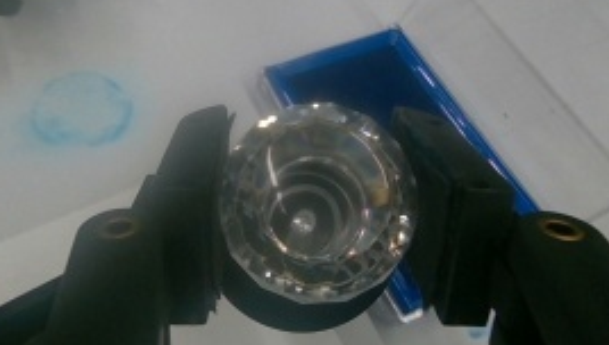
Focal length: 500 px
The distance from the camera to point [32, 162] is 22.1 cm.
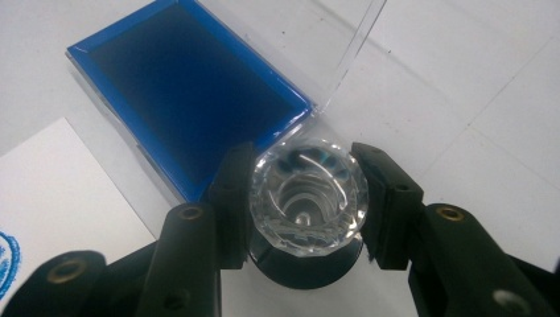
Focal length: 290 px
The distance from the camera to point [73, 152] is 16.4 cm.
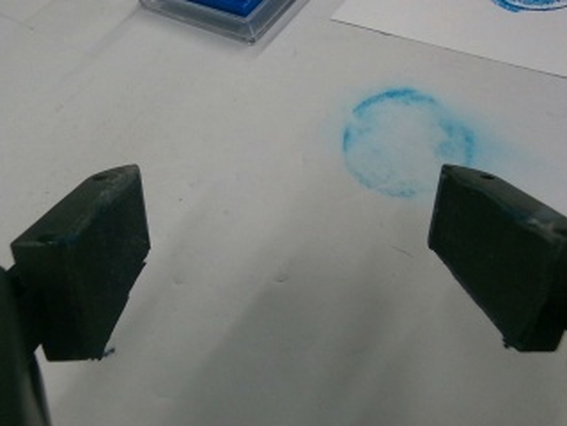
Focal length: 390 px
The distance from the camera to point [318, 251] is 12.9 cm.
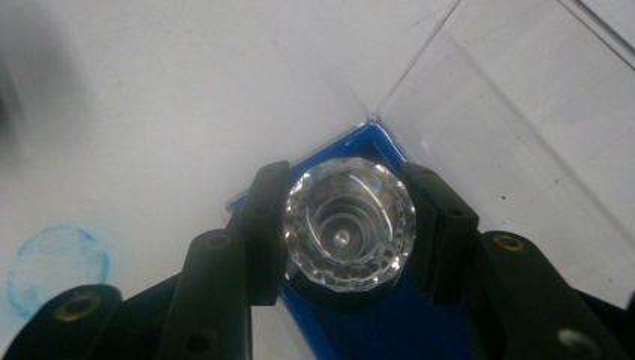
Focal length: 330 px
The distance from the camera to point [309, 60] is 19.2 cm.
